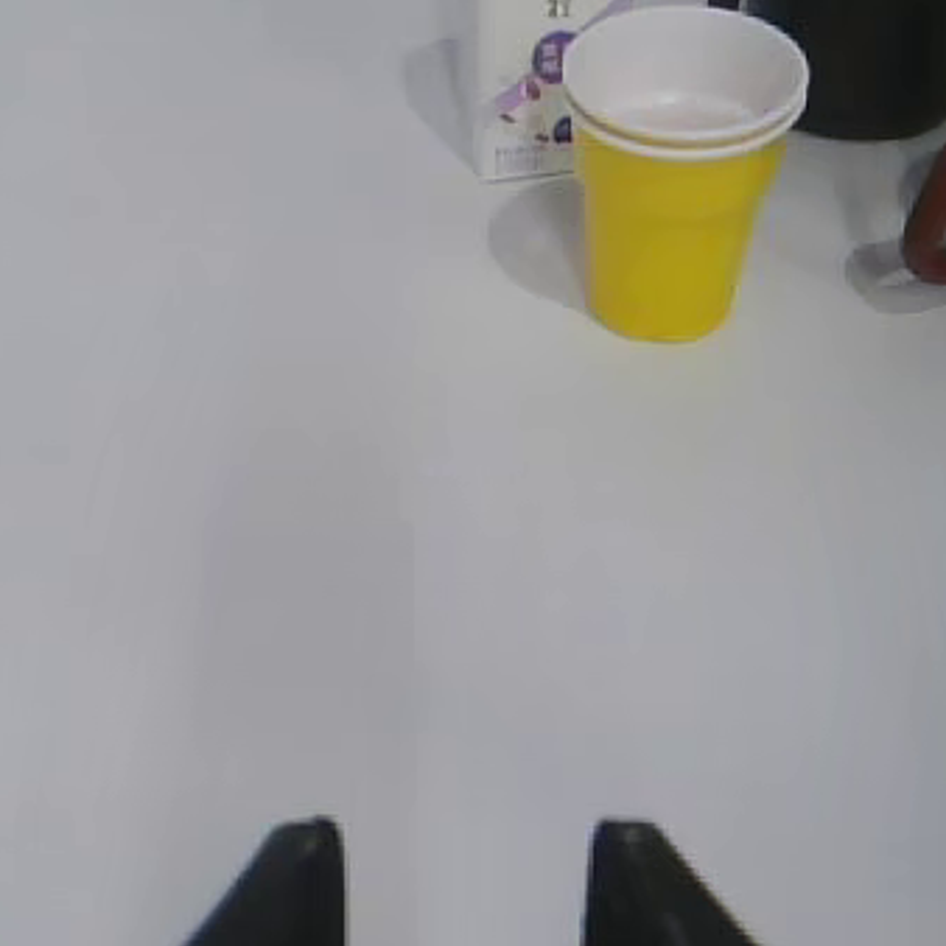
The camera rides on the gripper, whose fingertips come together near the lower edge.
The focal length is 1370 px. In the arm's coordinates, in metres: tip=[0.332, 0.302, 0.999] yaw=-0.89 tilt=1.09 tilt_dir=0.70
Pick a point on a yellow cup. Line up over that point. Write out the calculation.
Yellow cup: pixel (687, 96)
Going straight down, the gripper lands: below the picture
Offset right in the picture ~ 0.071 m
Offset up in the picture ~ 0.342 m
Picture right, in the arm's axes = (cos(yaw), sin(yaw)) = (cos(-0.89), sin(-0.89)) = (0.629, -0.777)
Picture up, in the arm's axes = (-sin(yaw), cos(yaw)) = (0.777, 0.629)
Move = offset right * picture right + offset up * picture up = 0.071 * (0.629, -0.777) + 0.342 * (0.777, 0.629) = (0.310, 0.160) m
Target = tip + move = (0.332, 0.302) + (0.310, 0.160) = (0.642, 0.462) m
Length of the move = sqrt(0.310**2 + 0.160**2) = 0.349 m
Lined up to begin with (within 0.02 m)? 0.349 >= 0.02, so no
